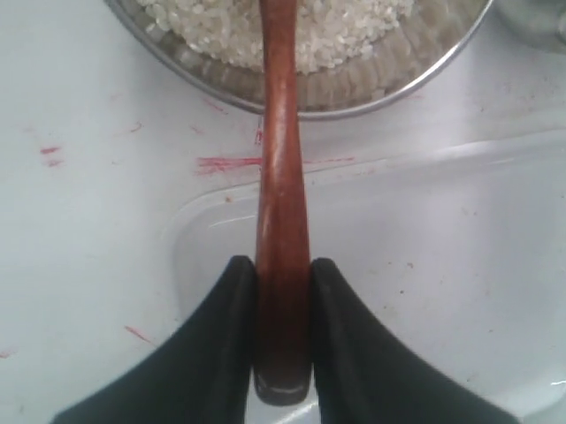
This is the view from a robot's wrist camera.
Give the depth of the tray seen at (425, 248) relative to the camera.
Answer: around 24.8 cm
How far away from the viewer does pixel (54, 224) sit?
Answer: around 18.5 cm
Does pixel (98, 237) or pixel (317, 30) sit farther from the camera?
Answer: pixel (98, 237)
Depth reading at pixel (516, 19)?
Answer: around 21.2 cm
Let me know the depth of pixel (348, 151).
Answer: around 22.1 cm
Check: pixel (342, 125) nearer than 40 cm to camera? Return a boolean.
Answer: true
